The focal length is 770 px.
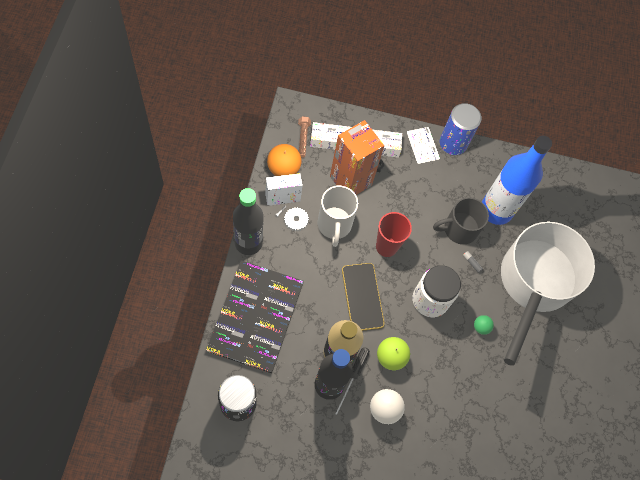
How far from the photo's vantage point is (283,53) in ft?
8.832

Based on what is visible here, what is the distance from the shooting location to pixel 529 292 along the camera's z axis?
1558 millimetres

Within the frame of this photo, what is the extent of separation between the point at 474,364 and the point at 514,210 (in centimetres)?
33.7

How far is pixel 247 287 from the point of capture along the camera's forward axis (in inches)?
62.26

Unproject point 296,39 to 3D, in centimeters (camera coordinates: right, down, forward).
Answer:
(-8.3, -71.0, 271.8)

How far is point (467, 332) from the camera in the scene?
5.241 feet

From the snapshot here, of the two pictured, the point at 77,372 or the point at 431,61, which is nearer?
the point at 77,372

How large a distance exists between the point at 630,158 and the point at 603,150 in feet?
0.314

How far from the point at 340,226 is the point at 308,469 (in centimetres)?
48.6

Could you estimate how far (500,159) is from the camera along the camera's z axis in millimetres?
1760

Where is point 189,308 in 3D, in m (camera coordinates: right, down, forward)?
(-0.394, 0.207, 2.320)

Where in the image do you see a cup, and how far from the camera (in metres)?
[393,231], 1.632 metres

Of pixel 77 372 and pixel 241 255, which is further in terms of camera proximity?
pixel 77 372

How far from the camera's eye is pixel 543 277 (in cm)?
165.3

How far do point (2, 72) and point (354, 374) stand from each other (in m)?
1.752

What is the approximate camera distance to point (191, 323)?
2.303 metres

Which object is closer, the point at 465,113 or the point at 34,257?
the point at 34,257

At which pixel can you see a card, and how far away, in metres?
(423,145), 1.756 metres

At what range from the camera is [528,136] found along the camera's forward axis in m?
2.643
